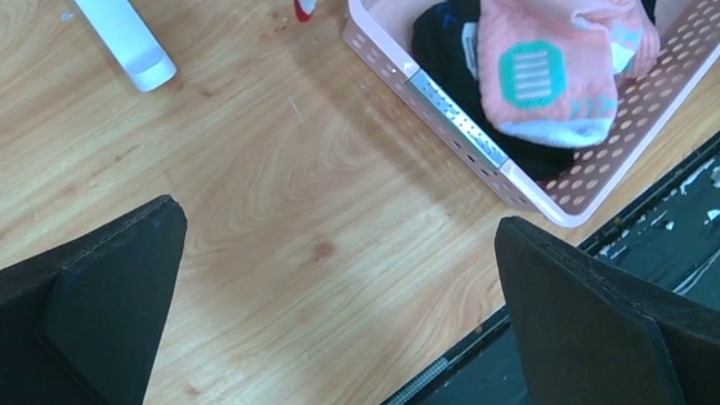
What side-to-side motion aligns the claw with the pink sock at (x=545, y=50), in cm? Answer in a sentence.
Measured sideways from the fingers, the position of the pink sock at (x=545, y=50) is 14.5 cm to the right.
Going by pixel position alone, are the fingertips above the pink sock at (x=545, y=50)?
No.
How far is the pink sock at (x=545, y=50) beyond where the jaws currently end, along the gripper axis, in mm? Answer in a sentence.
Moving straight along its axis, the tool tip reaches the level of the pink sock at (x=545, y=50) after 228 mm.
